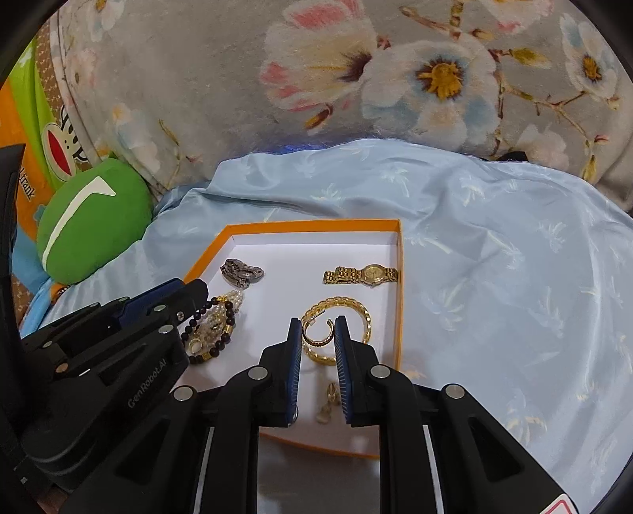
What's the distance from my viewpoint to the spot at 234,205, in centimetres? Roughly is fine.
36 centimetres
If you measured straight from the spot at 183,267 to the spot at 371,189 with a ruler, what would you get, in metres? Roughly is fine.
0.26 metres
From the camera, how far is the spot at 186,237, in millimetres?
344 millimetres
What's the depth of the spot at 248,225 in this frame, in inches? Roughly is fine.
11 inches
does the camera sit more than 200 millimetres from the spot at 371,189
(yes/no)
yes
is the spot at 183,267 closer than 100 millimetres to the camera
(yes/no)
no
